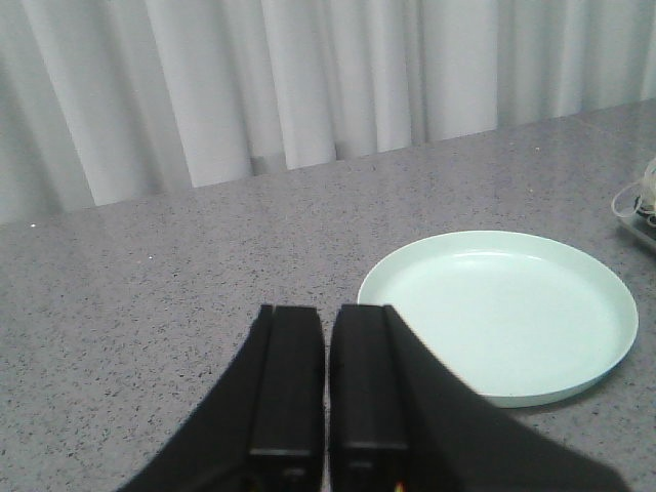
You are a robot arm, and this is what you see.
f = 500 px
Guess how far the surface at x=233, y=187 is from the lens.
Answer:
~26.4 inches.
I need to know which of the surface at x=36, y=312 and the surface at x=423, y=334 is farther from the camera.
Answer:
The surface at x=36, y=312.
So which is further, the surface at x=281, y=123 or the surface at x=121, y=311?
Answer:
The surface at x=281, y=123.
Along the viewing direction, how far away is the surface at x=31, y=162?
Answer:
~26.8 inches.
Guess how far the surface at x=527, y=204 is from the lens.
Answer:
~20.1 inches.
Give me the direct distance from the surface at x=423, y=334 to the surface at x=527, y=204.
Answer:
~8.9 inches.
